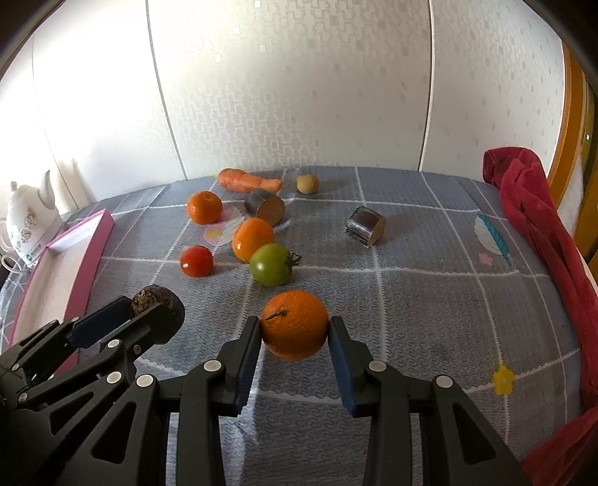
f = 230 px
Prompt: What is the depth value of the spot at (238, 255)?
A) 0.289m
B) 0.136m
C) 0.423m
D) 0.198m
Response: D) 0.198m

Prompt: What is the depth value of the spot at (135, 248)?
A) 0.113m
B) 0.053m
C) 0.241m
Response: C) 0.241m

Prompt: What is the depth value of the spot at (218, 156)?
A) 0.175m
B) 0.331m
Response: B) 0.331m

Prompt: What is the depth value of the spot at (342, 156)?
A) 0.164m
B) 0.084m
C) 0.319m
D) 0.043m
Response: C) 0.319m

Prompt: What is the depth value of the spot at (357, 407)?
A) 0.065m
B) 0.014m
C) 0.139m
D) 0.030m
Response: A) 0.065m

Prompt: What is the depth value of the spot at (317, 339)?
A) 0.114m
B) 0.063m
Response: A) 0.114m

